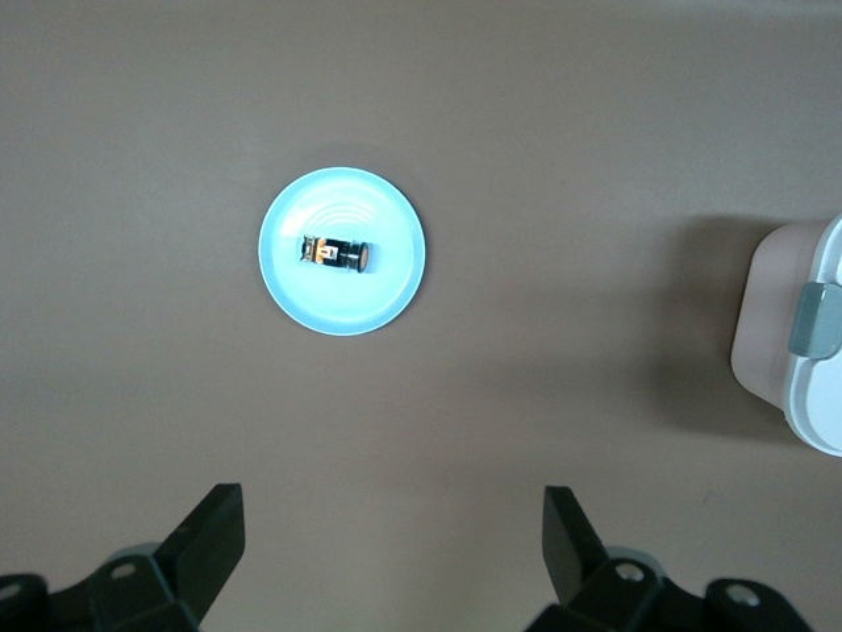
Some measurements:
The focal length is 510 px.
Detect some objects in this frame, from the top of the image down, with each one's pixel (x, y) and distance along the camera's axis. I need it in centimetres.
1. blue plate: [342, 203]; 57.0 cm
2. white plastic container: [787, 348]; 47.2 cm

